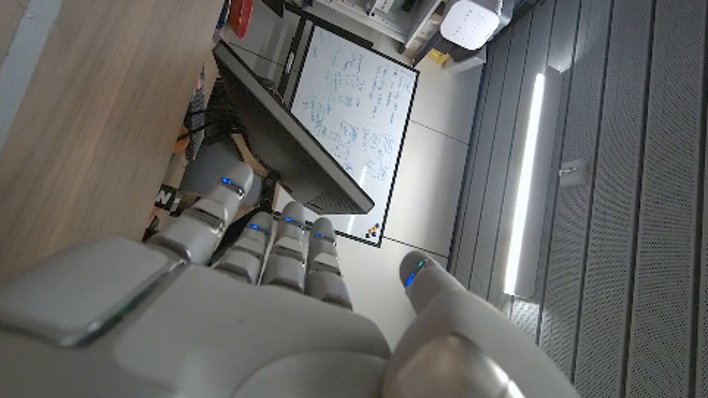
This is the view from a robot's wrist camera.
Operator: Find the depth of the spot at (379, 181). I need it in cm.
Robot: 220.7 centimetres.
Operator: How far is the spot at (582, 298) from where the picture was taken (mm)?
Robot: 1496 millimetres.
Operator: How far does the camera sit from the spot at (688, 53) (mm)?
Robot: 1389 millimetres.
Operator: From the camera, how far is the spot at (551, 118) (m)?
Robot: 1.948 metres.
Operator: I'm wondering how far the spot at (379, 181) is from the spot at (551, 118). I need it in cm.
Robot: 107.4 centimetres.
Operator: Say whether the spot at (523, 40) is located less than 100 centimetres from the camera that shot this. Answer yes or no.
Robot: No.
